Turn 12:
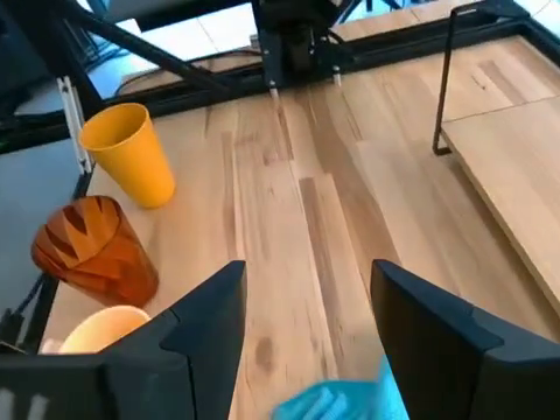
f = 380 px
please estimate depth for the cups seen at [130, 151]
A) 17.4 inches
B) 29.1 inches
A) 17.4 inches
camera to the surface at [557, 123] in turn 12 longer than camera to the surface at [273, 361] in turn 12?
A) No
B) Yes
B) Yes
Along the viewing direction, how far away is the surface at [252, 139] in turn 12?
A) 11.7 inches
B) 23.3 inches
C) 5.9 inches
B) 23.3 inches
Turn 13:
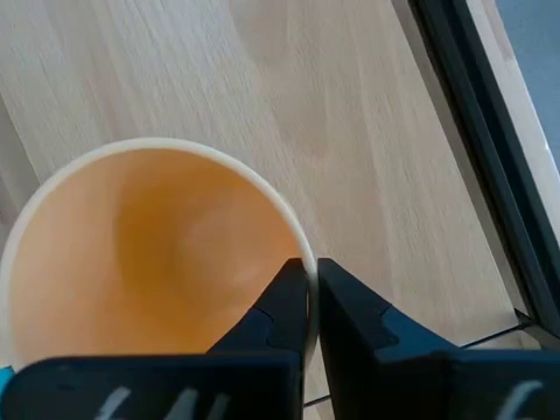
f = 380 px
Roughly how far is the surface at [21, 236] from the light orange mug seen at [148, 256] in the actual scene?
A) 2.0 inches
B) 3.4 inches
A) 2.0 inches
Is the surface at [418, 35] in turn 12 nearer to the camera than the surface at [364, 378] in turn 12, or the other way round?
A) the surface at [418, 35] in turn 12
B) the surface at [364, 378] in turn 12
B) the surface at [364, 378] in turn 12
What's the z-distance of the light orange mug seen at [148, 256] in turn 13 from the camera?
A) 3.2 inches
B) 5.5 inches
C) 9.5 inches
B) 5.5 inches
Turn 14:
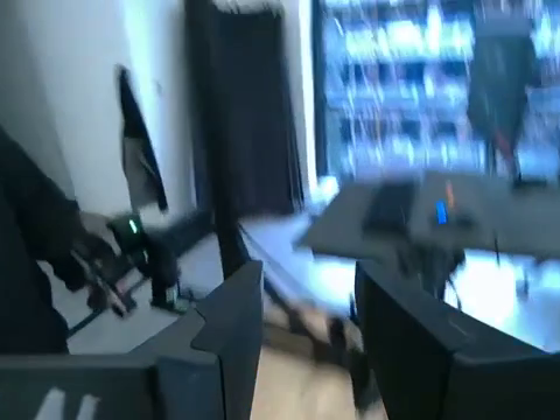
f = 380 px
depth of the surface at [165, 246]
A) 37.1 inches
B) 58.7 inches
A) 37.1 inches
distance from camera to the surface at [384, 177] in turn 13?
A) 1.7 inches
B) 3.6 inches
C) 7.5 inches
C) 7.5 inches
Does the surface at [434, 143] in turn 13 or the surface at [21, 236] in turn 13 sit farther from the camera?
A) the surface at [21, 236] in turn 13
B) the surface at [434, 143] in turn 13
B) the surface at [434, 143] in turn 13
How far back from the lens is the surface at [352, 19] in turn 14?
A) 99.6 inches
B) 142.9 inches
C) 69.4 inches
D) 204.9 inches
B) 142.9 inches
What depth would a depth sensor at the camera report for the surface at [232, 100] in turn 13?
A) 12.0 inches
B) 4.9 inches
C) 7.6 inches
C) 7.6 inches
